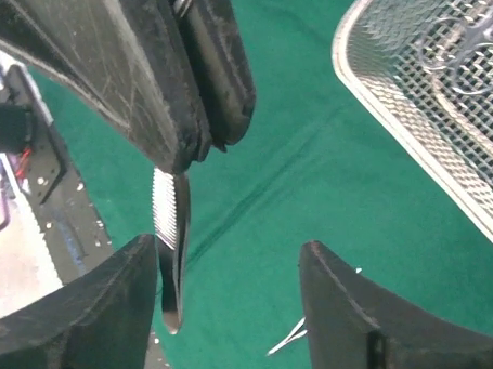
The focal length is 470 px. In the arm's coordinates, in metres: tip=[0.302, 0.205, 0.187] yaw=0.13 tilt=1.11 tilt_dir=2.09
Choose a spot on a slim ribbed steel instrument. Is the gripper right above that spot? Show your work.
Slim ribbed steel instrument: at (170, 241)
Going straight down, the gripper lands at: (407, 244)
Error right in the image ≈ 0.017 m, ignoring height (the point only appears left of the landing spot because of the viewpoint)
Error up in the image ≈ 0.003 m
Image right, in the arm's axes = (cos(yaw), sin(yaw)) = (cos(0.13), sin(0.13)) = (0.992, 0.130)
Image up, in the arm's axes = (-sin(yaw), cos(yaw)) = (-0.130, 0.992)
Move = error right * image right + error up * image up = 0.017 * (0.992, 0.130) + 0.003 * (-0.130, 0.992) = (0.016, 0.005) m
New position = tip + move = (0.302, 0.205) + (0.016, 0.005) = (0.318, 0.210) m
Length of the move = sqrt(0.016^2 + 0.005^2) = 0.017 m
Lined up (within 0.02 m)? 0.017 < 0.02, so yes
